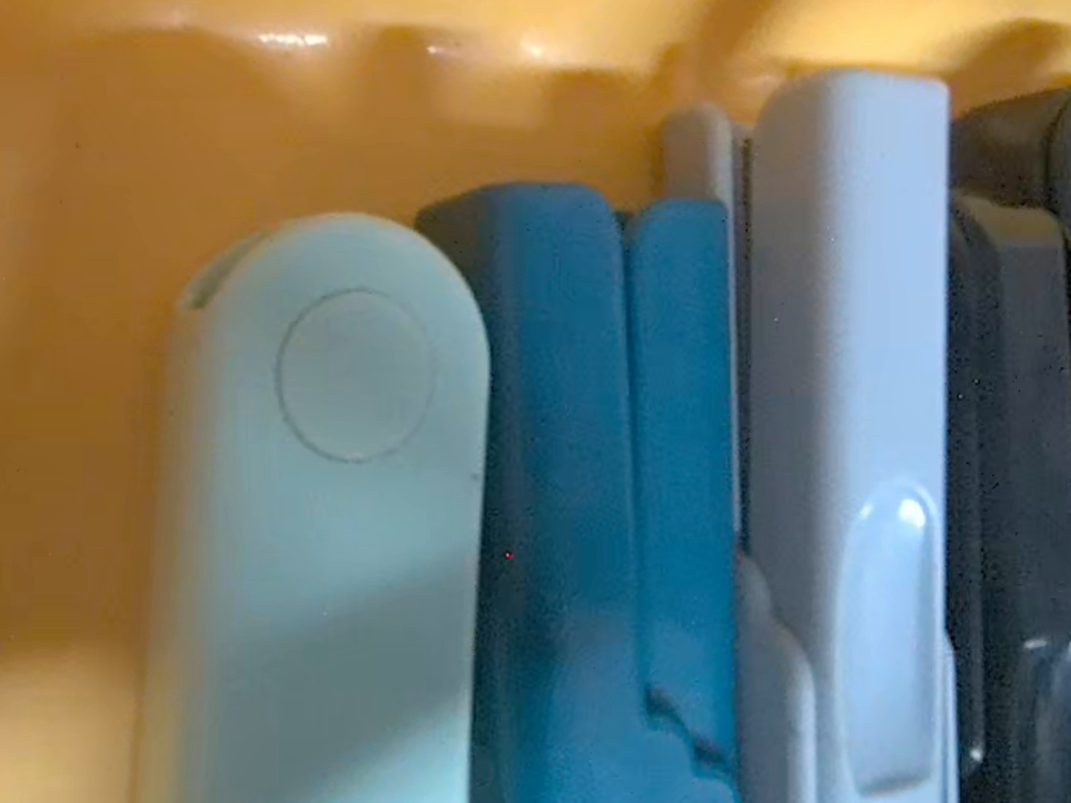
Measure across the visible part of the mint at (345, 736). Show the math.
Real span ≈ 3.3 cm
Opposite edges: (144, 732), (469, 740)
Span in the image = √((469 - 144)² + (740 - 732)²) = 325 px
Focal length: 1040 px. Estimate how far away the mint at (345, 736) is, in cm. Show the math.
Depth = focal length · real span / span in the image = 1040 · 3.3 / 325 = 10.6 cm
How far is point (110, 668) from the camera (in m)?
0.119
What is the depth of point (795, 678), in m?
0.125
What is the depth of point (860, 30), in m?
0.158
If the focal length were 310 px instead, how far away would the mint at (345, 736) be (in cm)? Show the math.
Depth = focal length · real span / span in the image = 310 · 3.3 / 325 = 3.1 cm
